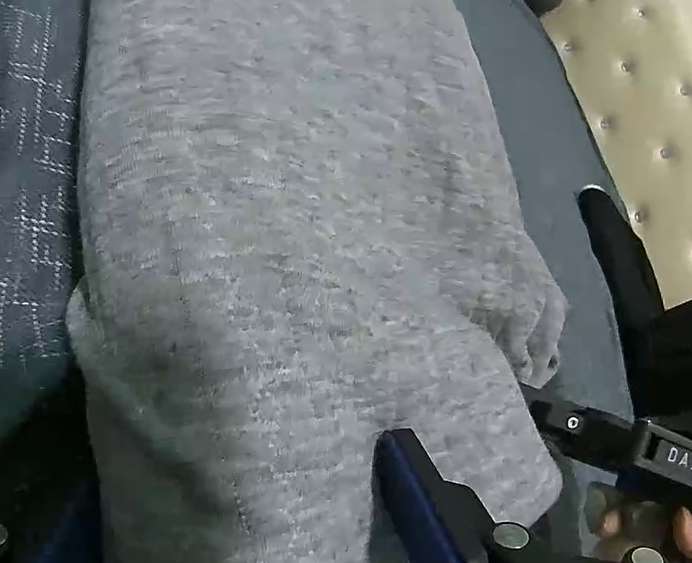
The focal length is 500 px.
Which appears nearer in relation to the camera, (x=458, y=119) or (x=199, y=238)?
(x=199, y=238)

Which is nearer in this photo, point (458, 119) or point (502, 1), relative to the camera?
point (458, 119)

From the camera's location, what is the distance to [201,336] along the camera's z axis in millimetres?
85

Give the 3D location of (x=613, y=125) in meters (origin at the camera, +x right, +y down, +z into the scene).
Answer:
(0.515, -0.290, 0.829)

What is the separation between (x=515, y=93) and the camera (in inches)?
22.87

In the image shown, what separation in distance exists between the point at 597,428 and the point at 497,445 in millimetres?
88

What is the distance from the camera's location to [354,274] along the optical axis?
0.386 ft

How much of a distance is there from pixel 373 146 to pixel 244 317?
3.07 inches

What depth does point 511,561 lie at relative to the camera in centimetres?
7.2

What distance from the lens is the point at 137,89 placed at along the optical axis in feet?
0.32

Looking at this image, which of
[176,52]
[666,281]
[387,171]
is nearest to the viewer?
[176,52]

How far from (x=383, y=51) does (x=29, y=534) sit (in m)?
0.17

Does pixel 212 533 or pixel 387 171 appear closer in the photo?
pixel 212 533

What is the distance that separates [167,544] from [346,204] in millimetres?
88

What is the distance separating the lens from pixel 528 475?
14.9 cm

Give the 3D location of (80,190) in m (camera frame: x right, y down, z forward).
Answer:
(-0.056, -0.020, 0.096)

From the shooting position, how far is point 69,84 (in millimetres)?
107

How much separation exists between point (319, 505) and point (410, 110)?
13.1 centimetres

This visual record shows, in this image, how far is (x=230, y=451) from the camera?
0.08 m

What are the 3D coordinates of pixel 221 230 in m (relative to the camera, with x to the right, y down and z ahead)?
(-0.023, -0.010, 0.094)

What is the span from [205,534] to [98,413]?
0.103 feet

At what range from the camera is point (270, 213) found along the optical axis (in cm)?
10.3

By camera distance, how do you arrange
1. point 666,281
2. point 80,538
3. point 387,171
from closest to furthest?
point 80,538 < point 387,171 < point 666,281
